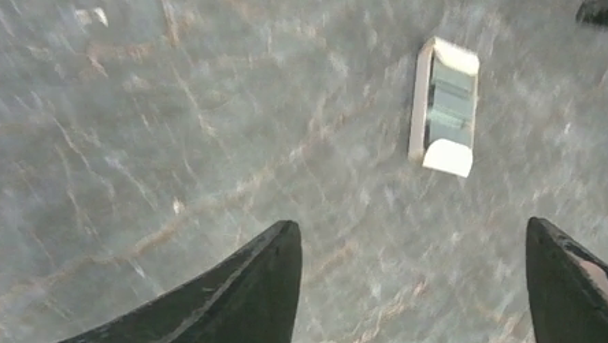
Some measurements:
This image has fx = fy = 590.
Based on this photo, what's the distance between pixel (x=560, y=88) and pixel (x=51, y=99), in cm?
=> 27.9 cm
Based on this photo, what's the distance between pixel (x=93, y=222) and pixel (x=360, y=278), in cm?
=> 11.2 cm
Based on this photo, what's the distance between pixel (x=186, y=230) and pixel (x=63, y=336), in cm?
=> 5.2 cm
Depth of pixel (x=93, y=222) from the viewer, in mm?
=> 222 mm
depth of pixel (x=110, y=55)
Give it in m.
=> 0.231 m
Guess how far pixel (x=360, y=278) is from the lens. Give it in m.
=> 0.268 m
